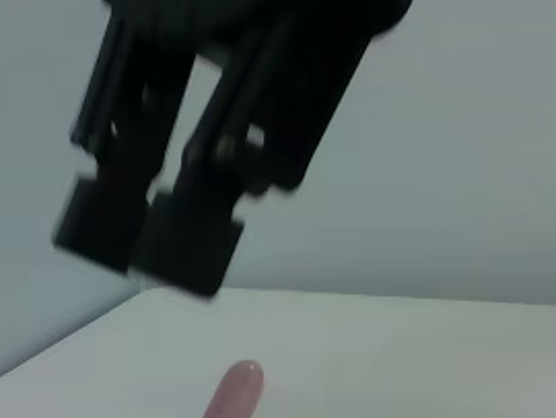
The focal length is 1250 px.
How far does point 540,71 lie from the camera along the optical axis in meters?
0.851

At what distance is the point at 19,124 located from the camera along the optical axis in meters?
0.760

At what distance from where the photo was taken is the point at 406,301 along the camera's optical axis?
0.879m

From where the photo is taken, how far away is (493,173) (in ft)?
2.861

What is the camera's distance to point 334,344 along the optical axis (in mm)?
778

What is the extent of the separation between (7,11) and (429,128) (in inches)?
11.96

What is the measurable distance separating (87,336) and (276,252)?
0.169 meters

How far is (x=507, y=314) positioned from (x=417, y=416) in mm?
208

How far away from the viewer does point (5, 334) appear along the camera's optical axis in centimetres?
74.8

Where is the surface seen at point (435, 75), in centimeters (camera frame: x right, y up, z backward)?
(10.7, 9.1, -86.8)

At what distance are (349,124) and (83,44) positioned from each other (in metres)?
0.195

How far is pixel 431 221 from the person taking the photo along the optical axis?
88.9 centimetres

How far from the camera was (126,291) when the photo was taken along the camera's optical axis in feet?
3.000

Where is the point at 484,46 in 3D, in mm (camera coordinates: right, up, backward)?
(138, 109, -856)

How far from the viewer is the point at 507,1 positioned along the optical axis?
0.847 metres

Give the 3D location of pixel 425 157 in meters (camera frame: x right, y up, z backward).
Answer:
(0.102, 0.036, -0.881)

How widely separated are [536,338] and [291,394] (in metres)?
0.174
